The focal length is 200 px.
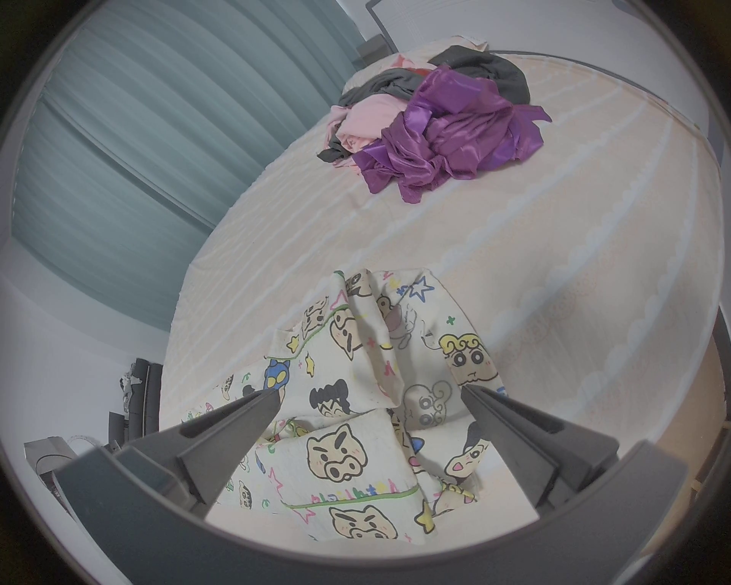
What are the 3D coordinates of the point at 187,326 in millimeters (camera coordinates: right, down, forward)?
(-662, 122, 578)

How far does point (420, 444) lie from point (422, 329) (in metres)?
0.090

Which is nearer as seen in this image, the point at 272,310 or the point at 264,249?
the point at 272,310

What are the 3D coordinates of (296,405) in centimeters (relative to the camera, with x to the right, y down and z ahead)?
(-6.4, 10.5, 16.5)

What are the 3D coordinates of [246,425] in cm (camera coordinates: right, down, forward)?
(-4.6, 5.1, 6.0)

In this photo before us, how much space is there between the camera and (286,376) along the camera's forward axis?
19.2 cm

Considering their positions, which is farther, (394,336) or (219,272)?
(219,272)

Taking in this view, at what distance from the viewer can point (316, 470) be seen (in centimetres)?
12.2

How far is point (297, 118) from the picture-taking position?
983mm

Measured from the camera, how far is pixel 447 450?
0.101 meters

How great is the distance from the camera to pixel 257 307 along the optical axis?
318mm

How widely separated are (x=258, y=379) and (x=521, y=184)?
0.388 metres

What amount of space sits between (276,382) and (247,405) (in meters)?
0.151

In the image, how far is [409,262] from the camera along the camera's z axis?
0.199 m

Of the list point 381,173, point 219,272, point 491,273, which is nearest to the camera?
point 491,273

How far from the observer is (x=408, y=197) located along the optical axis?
0.228 m

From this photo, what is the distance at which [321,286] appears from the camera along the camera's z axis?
0.823 feet

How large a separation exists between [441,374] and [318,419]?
13.1cm

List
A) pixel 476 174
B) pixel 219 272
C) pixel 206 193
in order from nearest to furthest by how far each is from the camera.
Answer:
pixel 476 174
pixel 219 272
pixel 206 193

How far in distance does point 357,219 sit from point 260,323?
0.221 meters

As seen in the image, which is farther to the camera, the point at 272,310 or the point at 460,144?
the point at 272,310

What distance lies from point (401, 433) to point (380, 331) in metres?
0.073

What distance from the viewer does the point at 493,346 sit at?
0.422ft
